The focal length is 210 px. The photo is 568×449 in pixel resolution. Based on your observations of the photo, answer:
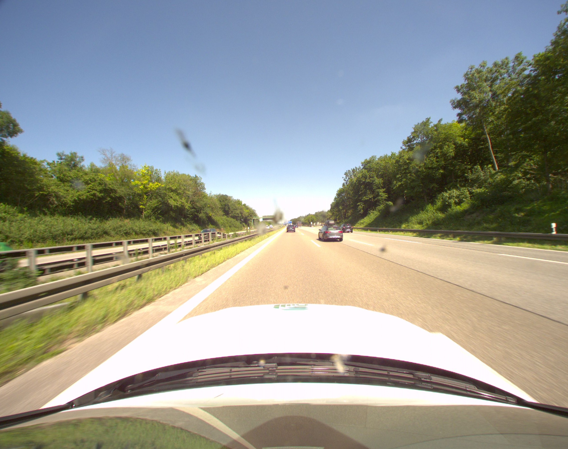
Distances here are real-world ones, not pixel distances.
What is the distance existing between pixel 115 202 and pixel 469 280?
155 feet

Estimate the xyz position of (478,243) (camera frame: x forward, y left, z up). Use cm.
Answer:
(1439, -1291, -134)

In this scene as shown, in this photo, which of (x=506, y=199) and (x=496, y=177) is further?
(x=496, y=177)

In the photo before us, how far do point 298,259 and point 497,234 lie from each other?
14.7 metres

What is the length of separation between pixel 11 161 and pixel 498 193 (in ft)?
177

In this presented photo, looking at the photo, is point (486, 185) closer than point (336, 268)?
No

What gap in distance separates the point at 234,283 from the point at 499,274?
7.25 meters

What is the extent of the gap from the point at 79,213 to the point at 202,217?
35687 millimetres

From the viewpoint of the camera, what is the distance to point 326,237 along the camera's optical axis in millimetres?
17159

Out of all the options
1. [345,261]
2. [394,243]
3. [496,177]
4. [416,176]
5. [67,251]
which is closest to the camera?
[67,251]

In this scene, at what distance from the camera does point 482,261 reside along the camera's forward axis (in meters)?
7.82

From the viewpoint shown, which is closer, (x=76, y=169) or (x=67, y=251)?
(x=67, y=251)

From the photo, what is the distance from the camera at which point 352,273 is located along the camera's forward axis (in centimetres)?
638

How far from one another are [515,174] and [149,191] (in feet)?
205

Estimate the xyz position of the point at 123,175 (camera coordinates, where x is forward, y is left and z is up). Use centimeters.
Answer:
(3678, 2844, 822)

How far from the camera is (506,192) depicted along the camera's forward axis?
68.4ft

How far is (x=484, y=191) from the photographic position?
74.8 ft

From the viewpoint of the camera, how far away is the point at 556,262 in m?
7.34

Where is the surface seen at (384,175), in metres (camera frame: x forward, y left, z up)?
(63.05, -28.49, 13.88)

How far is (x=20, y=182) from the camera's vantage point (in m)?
26.5

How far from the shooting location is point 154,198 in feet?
157

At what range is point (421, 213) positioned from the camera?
99.7ft

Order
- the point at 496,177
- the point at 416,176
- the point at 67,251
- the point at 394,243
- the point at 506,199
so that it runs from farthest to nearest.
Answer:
the point at 416,176 > the point at 496,177 > the point at 506,199 > the point at 394,243 > the point at 67,251
